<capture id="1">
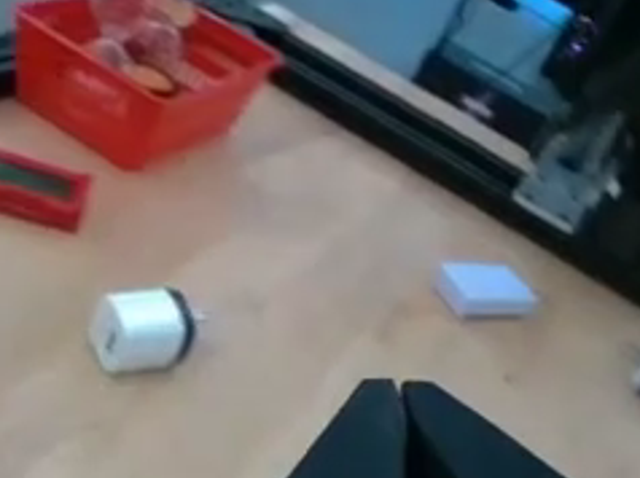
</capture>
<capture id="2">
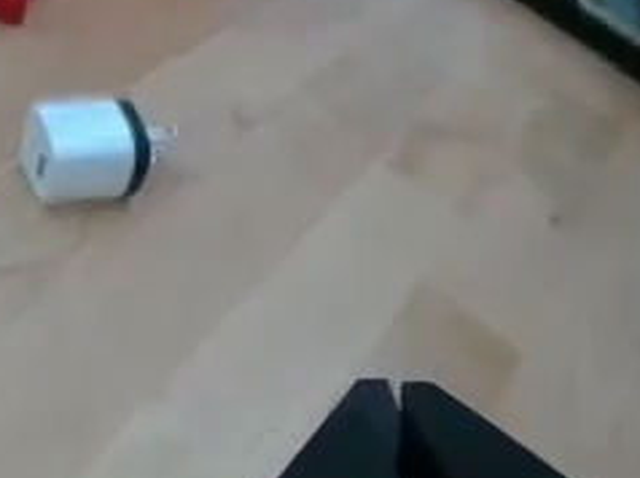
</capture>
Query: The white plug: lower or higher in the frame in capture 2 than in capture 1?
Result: Higher.
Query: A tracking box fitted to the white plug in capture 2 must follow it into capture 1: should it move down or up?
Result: Down.
